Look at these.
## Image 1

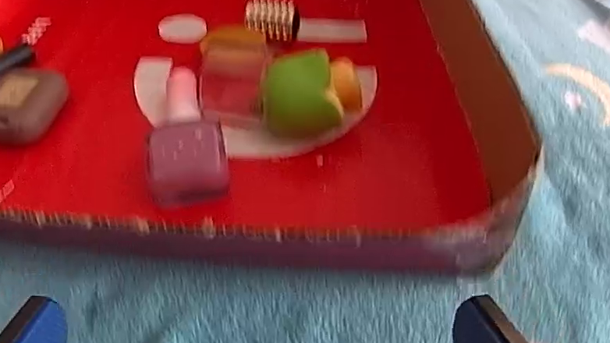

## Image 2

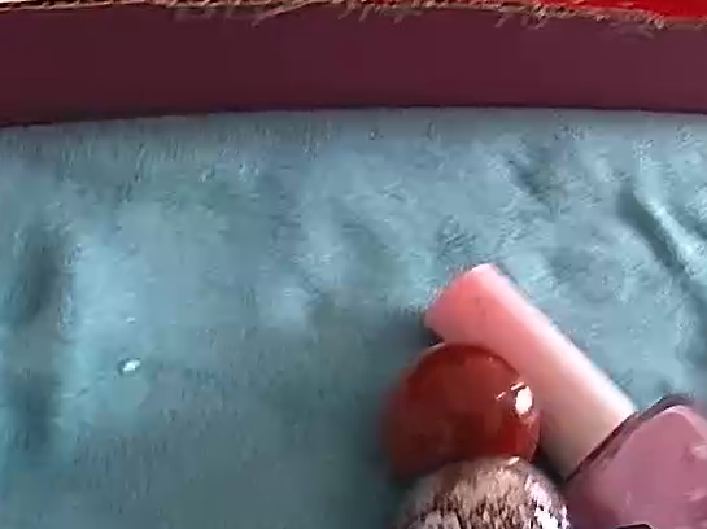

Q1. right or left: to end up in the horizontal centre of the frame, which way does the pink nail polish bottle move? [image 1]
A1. Right

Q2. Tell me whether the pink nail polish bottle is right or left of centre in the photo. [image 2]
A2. Right

